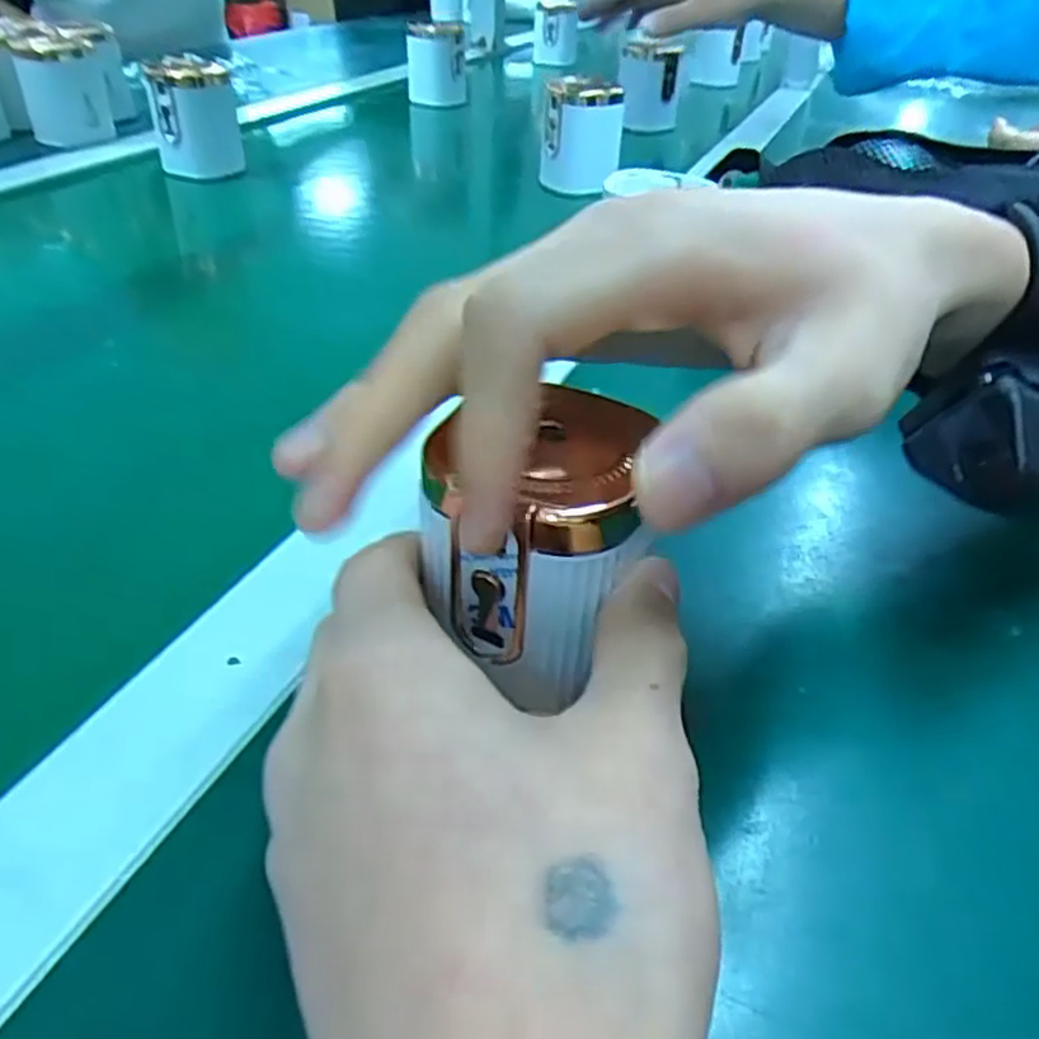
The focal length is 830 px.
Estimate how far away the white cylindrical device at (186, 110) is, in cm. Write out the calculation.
Edges: (183, 55), (210, 181)
Real size ≈ 9.7 cm
Size in the image = sqrt((210 - 183)^2 + (181 - 55)^2) = 129 px
Distance from the camera = focal length * real size / size in the image = 830 * 9.7 / 129 = 62.4 cm
